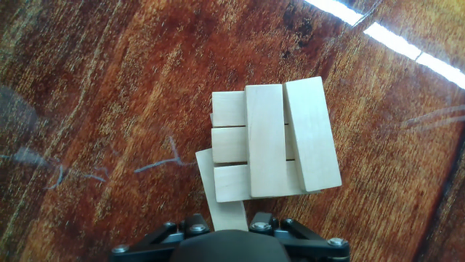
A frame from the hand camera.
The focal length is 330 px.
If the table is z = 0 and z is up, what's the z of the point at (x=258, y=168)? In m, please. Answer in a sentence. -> It's 0.102 meters up.
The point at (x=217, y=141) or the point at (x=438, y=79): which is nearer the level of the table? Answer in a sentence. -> It's the point at (x=438, y=79).
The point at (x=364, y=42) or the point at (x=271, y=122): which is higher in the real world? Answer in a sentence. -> The point at (x=271, y=122) is higher.
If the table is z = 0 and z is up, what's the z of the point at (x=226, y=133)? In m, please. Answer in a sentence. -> It's 0.088 meters up.
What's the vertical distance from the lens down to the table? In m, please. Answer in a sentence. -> It's 0.321 meters up.
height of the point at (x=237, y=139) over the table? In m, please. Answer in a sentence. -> Its height is 0.088 meters.
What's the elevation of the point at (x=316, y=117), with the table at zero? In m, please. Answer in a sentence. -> Its height is 0.103 meters.
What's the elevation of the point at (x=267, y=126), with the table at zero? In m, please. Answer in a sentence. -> It's 0.102 meters up.
